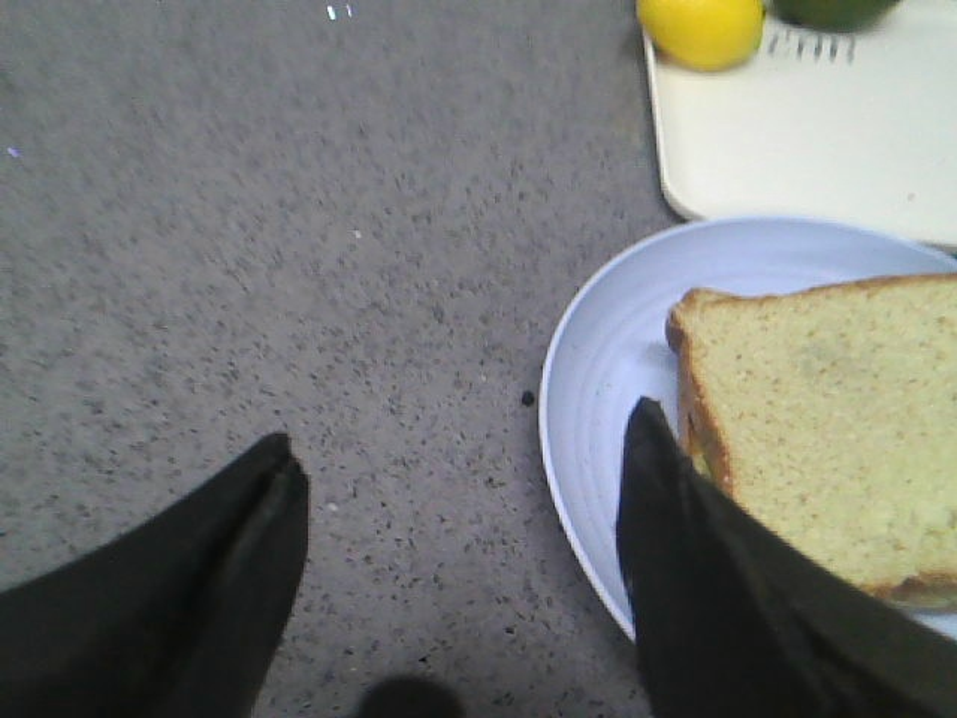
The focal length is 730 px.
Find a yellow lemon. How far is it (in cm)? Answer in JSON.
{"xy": [706, 33], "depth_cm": 41.6}
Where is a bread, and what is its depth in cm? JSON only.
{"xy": [818, 392], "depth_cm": 25.5}
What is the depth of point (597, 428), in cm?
27.9
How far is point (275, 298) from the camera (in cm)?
31.9
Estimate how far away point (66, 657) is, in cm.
6.0
